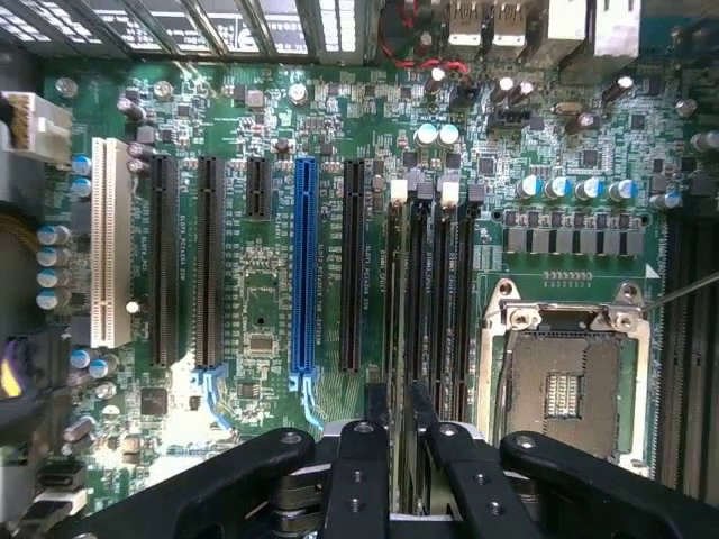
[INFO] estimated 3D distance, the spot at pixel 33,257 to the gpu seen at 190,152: not in the image
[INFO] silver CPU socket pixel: 562,389
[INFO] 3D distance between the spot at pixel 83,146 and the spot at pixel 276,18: 0.099 m
